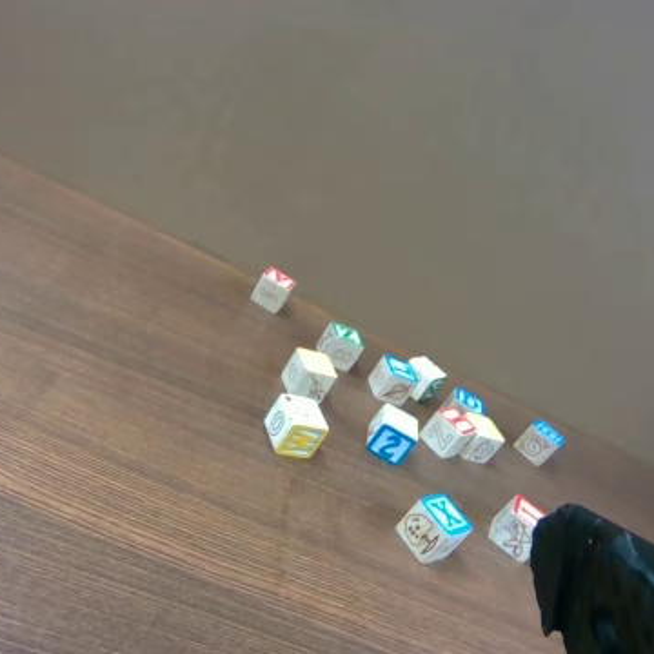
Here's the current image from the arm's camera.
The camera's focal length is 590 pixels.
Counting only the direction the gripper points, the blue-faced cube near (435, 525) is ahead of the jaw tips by 8.2 inches.
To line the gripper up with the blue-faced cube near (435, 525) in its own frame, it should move 4.3 inches to the right and 8.1 inches down.
